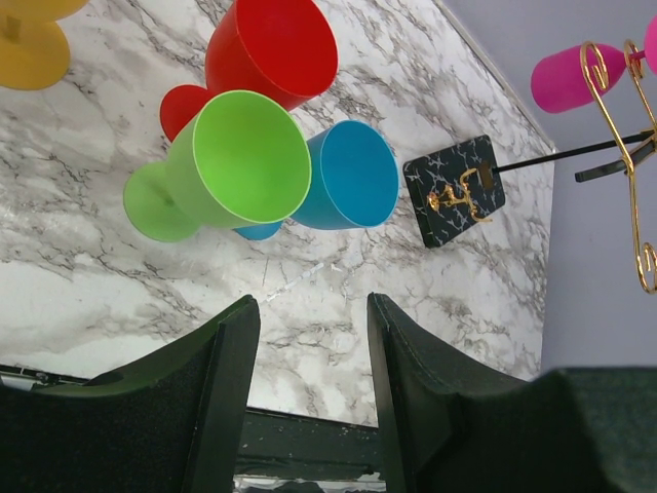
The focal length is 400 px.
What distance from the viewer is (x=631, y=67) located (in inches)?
17.70

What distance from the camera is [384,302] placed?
132mm

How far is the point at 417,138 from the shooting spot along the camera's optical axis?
0.636 metres

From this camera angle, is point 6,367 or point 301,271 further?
point 301,271

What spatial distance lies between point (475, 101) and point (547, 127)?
336mm

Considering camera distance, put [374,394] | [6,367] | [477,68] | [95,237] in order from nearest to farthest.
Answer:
[6,367]
[95,237]
[374,394]
[477,68]

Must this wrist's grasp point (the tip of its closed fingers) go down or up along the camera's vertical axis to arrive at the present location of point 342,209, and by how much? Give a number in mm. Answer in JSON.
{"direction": "up", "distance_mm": 57}

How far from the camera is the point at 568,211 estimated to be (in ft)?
3.187

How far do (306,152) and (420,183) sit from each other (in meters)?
0.359

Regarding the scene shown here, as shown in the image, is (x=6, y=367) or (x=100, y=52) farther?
(x=100, y=52)

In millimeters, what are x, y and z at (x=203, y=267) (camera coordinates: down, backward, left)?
(15, -392, 125)

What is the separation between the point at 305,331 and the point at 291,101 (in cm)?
26.9

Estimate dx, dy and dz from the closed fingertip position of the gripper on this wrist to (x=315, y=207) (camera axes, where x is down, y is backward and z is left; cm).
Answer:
(-5.2, -15.5, 0.5)

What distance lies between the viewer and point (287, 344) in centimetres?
44.8

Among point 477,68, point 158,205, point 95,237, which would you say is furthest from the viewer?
point 477,68

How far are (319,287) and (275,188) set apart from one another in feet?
0.690

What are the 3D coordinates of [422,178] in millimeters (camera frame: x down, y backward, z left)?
(-111, -605, -135)

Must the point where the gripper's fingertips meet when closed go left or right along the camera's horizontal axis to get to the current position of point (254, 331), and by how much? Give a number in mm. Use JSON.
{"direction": "left", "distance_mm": 20}

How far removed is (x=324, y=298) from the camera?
48.7cm

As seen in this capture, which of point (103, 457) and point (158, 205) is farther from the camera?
point (158, 205)

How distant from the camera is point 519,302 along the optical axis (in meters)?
0.823

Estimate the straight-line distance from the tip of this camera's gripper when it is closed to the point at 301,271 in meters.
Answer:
0.320

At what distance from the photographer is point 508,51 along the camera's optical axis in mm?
816

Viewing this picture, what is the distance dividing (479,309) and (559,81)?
386 millimetres

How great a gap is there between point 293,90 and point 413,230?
0.350 meters

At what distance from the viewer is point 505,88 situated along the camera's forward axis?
0.868m

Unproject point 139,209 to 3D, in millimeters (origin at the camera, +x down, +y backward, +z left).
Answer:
(-38, -353, 171)
